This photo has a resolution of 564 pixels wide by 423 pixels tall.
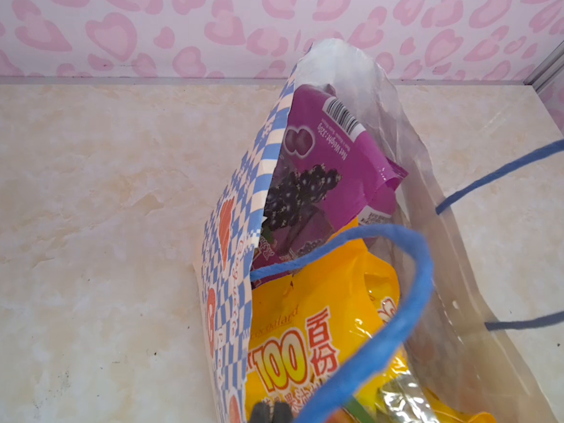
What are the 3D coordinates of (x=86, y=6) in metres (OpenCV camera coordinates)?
(-0.286, -0.276, 0.481)

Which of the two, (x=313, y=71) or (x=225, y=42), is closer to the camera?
(x=313, y=71)

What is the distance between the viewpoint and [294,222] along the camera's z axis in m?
0.244

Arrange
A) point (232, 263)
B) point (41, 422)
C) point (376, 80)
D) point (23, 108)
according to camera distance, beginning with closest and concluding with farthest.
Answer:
point (232, 263) < point (376, 80) < point (41, 422) < point (23, 108)

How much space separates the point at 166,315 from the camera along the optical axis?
39.8 centimetres

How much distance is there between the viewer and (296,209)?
0.246 meters

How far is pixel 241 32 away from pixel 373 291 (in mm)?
520

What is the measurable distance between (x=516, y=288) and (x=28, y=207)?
732 millimetres

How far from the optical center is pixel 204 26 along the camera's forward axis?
54.5cm

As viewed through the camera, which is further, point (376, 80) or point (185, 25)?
point (185, 25)

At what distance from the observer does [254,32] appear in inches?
22.43

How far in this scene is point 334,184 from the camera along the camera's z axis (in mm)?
228

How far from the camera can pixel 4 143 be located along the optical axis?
18.08 inches

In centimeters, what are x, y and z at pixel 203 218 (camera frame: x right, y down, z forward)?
(-11.5, 1.2, 46.8)

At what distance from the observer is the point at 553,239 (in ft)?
1.923

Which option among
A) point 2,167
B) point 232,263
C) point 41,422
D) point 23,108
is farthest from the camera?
point 23,108

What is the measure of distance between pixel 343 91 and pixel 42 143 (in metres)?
0.452

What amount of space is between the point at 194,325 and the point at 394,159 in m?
0.301

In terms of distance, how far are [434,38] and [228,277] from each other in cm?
67.6

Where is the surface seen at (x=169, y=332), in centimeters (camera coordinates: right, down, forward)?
(-14.1, 14.1, 38.9)

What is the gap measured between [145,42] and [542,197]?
2.467 ft

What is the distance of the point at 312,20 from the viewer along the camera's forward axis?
1.892ft

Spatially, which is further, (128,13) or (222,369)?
(128,13)
